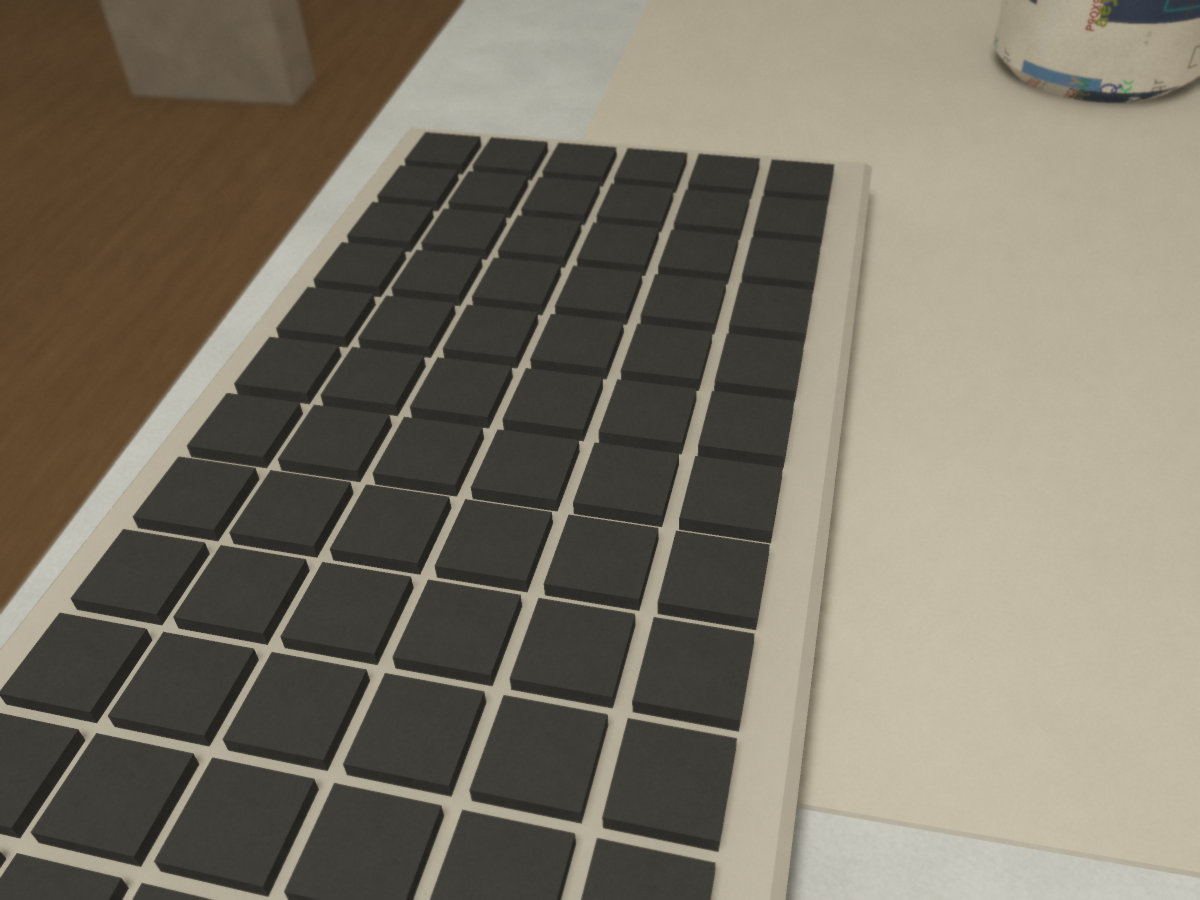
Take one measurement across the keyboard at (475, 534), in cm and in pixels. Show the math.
Real size ~ 12.9 cm
Edges: (112, 506), (824, 561)
Size in pixels = sqrt((824 - 112)**2 + (561 - 506)**2) = 714 px
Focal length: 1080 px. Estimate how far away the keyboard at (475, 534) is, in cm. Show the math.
Distance from the camera = focal length * real size / size in pixels = 1080 * 12.9 / 714 = 19.5 cm
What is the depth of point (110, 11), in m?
1.971
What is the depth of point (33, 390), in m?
1.426
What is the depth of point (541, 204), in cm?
26.6
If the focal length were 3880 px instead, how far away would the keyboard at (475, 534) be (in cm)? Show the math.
Distance from the camera = focal length * real size / size in pixels = 3880 * 12.9 / 714 = 70.1 cm
